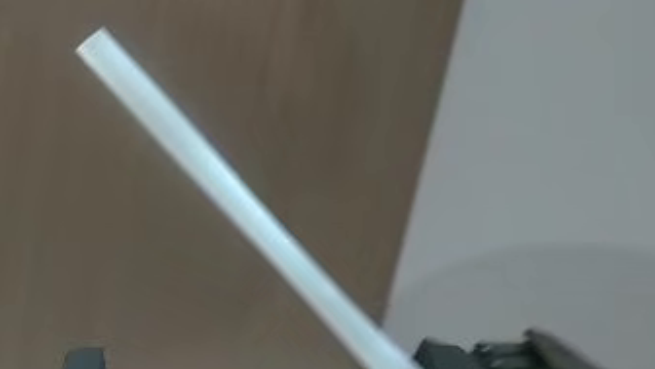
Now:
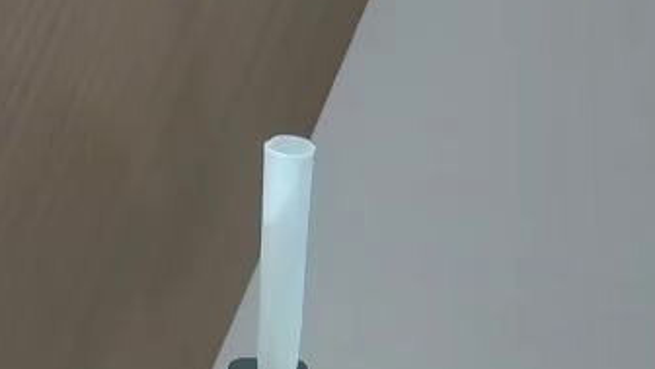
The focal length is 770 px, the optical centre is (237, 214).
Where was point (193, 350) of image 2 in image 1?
[377, 229]
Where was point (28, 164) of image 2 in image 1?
[172, 76]
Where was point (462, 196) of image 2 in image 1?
[637, 23]
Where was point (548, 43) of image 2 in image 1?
out of view
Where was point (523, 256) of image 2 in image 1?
out of view
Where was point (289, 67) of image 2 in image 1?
out of view
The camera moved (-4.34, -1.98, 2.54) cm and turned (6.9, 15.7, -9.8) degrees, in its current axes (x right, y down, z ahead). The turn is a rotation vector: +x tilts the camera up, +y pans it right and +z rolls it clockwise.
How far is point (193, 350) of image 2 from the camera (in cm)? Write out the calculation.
In image 1: (377, 229)
Lens distortion: small
Without the rotation = (377, 229) rotated by (-6.9, -15.7, 9.8) degrees = (153, 327)
Disparity in x = 153 - 193 = -40 px
Pixels from centre = 153 - 237 = -84 px
Depth = (focal length * move right - pixels from centre * move ahead) / disparity = (770 * (-4.34) - (-84) * 2.54) / (-40) = (-3341.8 - (-213.36)) / (-40) = -3128.44 / (-40) = 78.2 cm
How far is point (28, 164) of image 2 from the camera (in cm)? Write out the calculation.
In image 1: (172, 76)
Lens distortion: small
Without the rotation = (172, 76) rotated by (-6.9, -15.7, 9.8) degrees = (-29, 137)
Disparity in x = -29 - 28 = -57 px
Pixels from centre = -29 - 237 = -266 px
Depth = (focal length * move right - pixels from centre * move ahead) / disparity = (770 * (-4.34) - (-266) * 2.54) / (-57) = (-3341.8 - (-675.64)) / (-57) = -2666.16 / (-57) = 46.8 cm
